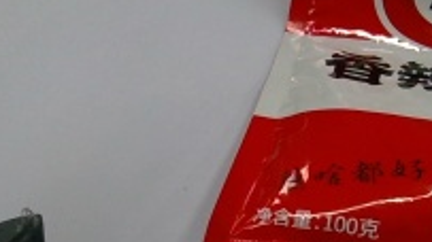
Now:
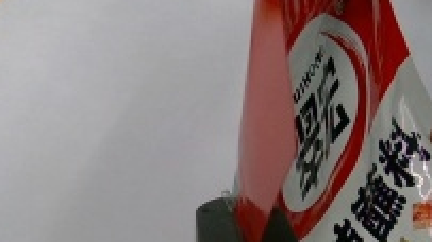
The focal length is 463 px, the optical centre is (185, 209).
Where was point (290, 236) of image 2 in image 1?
on the gripper
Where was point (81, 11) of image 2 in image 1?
out of view
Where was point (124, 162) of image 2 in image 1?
[85, 10]
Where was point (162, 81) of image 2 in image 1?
out of view
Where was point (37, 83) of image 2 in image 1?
out of view
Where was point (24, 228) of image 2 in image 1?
out of view
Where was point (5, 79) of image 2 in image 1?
out of view
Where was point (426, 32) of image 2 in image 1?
out of view
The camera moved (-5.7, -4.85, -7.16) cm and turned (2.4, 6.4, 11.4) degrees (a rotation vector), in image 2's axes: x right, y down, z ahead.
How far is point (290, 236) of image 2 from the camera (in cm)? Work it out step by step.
In image 1: it moves with the camera, so can't triangulate
Estimated depth ~ 9.6 cm
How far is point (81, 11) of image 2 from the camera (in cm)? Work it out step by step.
In image 1: out of view, so can't triangulate
Estimated depth ~ 41.1 cm
